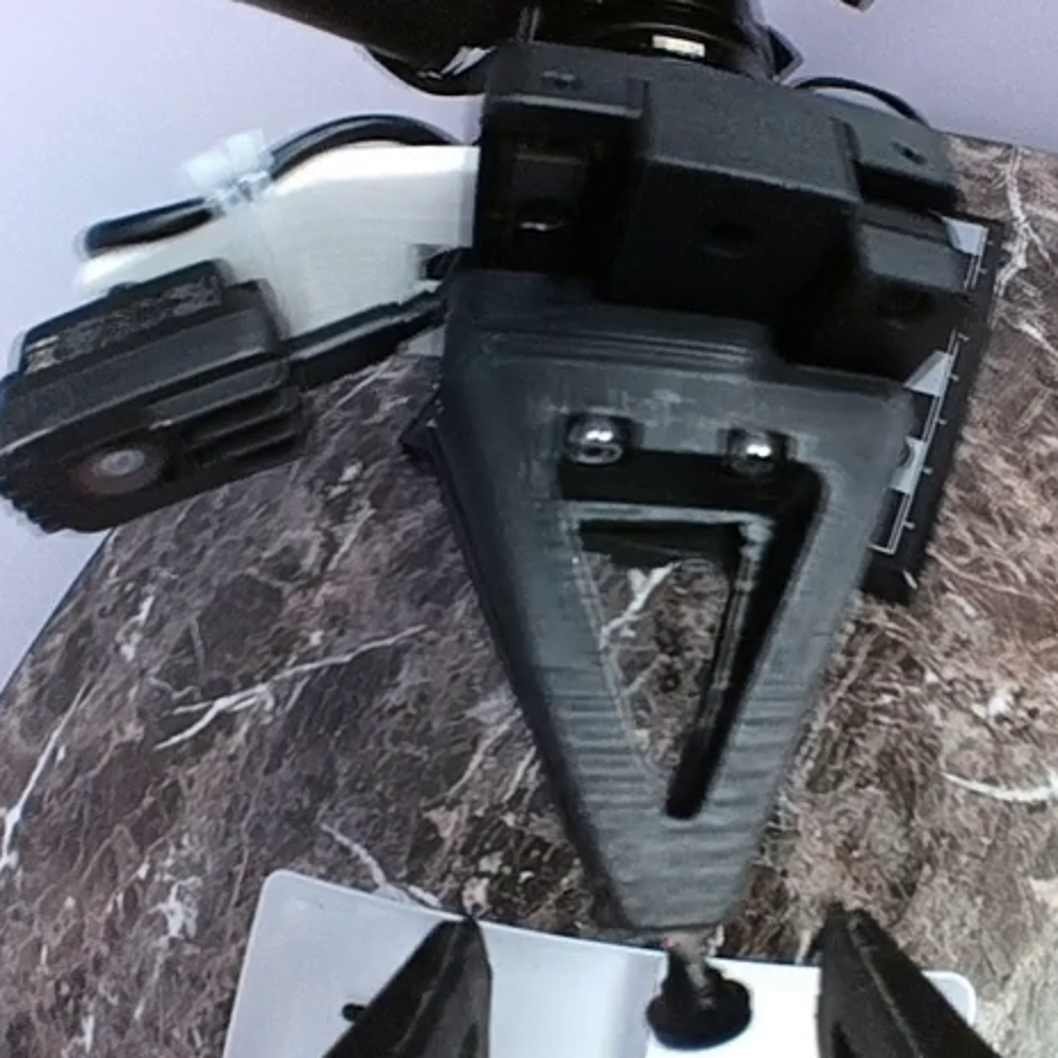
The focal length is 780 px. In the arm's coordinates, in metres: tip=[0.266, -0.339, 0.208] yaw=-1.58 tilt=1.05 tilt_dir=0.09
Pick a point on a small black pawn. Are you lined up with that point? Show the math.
Small black pawn: pixel (696, 1013)
Spot straight below the gripper: (654, 952)
Gap right in the image ≈ 0.004 m
Gap up in the image ≈ -0.008 m
Image right, in the arm's axes = (cos(yaw), sin(yaw)) = (cos(-1.58), sin(-1.58)) = (-0.009, -1.000)
Image up, in the arm's axes = (-sin(yaw), cos(yaw)) = (1.000, -0.009)
Move = gap right × image right + gap up × image up = 0.004 × (-0.009, -1.000) + (-0.008) × (1.000, -0.009) = (-0.008, -0.004) m
Target = tip + move = (0.266, -0.339) + (-0.008, -0.004) = (0.258, -0.343) m
Distance to move = √((-0.008)² + (-0.004)²) = 0.009 m
Lined up (within 0.02 m)? 0.009 < 0.02, so yes
